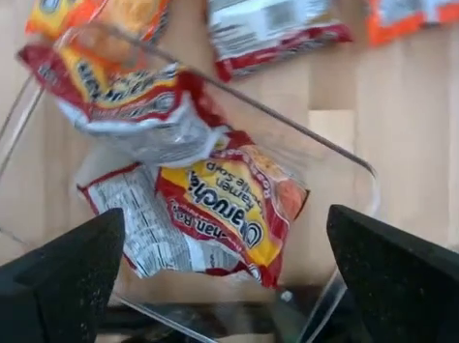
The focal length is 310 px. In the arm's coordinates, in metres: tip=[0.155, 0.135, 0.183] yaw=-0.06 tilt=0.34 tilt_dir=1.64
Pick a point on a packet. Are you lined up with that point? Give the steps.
Packet: pixel (233, 197)
Spot straight below the gripper: (220, 190)
Offset right in the image ~ 0.010 m
Offset up in the image ~ -0.005 m
Image right, in the arm's axes = (cos(yaw), sin(yaw)) = (cos(-0.06), sin(-0.06)) = (0.998, -0.060)
Image up, in the arm's axes = (-sin(yaw), cos(yaw)) = (0.060, 0.998)
Move = offset right * image right + offset up * image up = 0.010 * (0.998, -0.060) + (-0.005) * (0.060, 0.998) = (0.010, -0.006) m
Goal = tip + move = (0.155, 0.135) + (0.010, -0.006) = (0.165, 0.129) m
Distance to move = sqrt(0.010**2 + (-0.006)**2) = 0.012 m
Lined up (within 0.02 m)? 0.012 < 0.02, so yes
